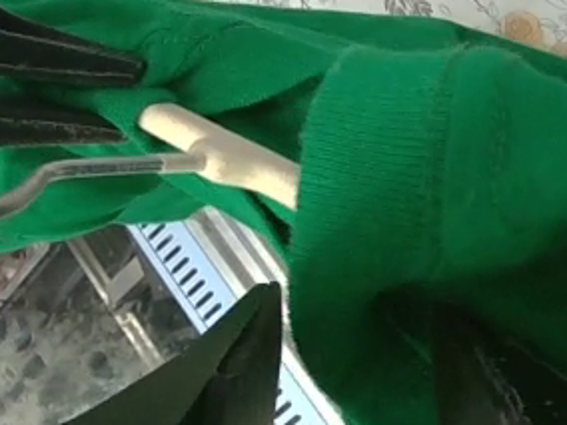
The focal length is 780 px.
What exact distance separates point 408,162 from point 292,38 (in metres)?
0.09

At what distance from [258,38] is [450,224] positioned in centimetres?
9.4

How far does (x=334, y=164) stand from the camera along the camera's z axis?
0.11 metres

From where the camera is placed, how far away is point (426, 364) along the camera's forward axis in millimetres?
132

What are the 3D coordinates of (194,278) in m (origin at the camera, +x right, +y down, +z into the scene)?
(-0.065, 0.048, 0.595)

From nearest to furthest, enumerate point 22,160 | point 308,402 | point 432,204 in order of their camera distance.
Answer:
1. point 432,204
2. point 22,160
3. point 308,402

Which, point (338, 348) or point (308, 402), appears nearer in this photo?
point (338, 348)

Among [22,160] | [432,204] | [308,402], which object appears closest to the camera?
[432,204]

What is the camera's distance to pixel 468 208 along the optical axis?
0.340 feet

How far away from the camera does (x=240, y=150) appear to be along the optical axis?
0.15m

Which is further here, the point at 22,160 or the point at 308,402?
the point at 308,402

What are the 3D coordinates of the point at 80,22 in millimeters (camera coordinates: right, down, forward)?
(-48, -45, 189)

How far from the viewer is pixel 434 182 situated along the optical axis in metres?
0.10

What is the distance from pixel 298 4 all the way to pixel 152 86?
0.41 meters

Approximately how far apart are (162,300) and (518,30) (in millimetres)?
326

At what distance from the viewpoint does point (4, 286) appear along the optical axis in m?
0.67

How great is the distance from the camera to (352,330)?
0.12 meters

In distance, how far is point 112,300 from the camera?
62.4 cm

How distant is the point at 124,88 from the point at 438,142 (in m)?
0.10

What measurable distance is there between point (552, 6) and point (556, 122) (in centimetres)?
43.0

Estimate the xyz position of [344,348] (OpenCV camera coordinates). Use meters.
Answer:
(0.010, 0.021, 0.121)

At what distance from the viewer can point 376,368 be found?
12.8 cm
